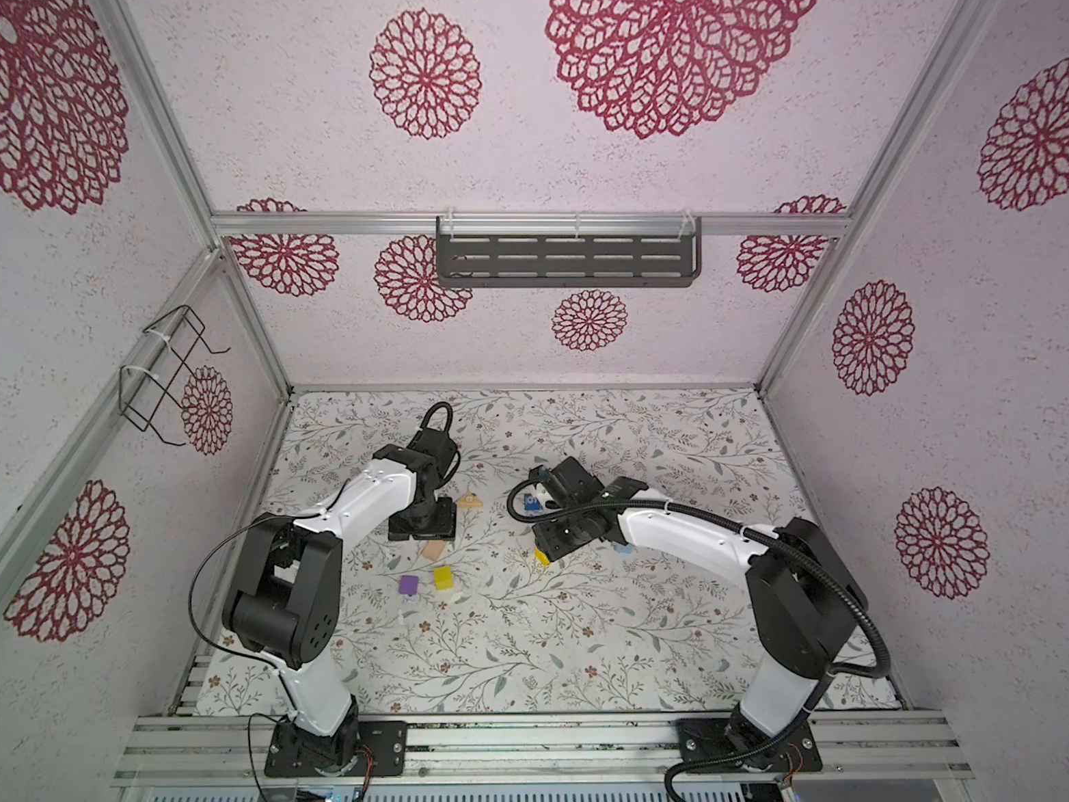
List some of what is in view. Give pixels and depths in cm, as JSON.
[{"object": "yellow-green wood cube", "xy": [444, 579], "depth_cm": 91.1}, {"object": "aluminium base rail", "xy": [400, 750], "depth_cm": 75.1}]
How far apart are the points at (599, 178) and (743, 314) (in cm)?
47.3
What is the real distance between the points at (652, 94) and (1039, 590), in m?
0.88
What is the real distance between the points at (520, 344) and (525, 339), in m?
0.02
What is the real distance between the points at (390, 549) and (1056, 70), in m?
1.16
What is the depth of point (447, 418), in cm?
88.9
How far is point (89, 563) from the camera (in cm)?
69.6
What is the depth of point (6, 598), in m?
0.54
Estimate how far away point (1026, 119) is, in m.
0.66
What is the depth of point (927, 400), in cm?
82.0
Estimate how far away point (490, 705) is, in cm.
79.7
